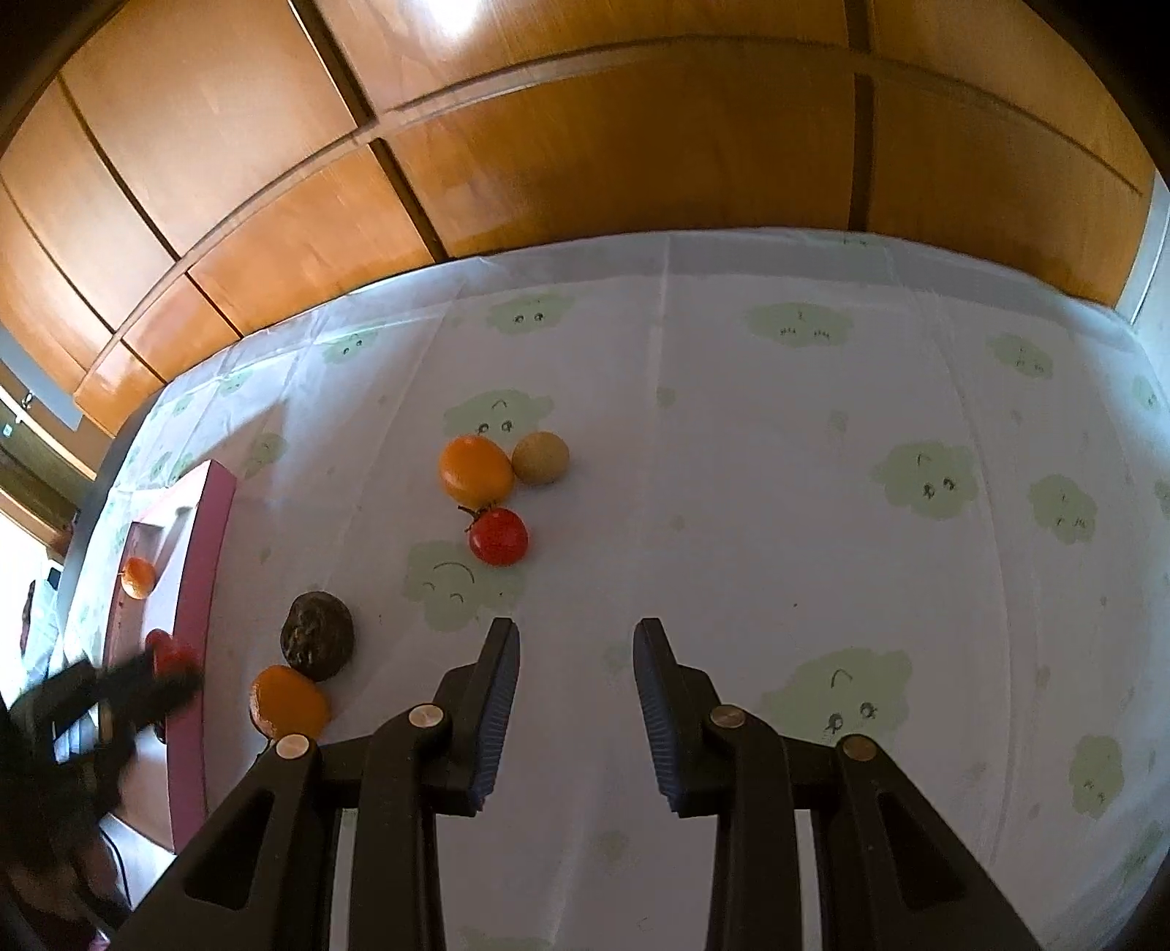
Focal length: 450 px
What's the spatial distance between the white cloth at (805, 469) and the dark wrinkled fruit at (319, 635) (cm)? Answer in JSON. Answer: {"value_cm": 24.1}
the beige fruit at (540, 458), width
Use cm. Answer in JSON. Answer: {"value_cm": 2.8}
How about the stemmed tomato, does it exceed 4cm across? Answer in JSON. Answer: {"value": false}
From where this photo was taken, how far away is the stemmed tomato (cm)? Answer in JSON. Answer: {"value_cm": 19.1}
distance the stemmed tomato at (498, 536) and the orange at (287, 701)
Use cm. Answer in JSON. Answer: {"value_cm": 12.6}
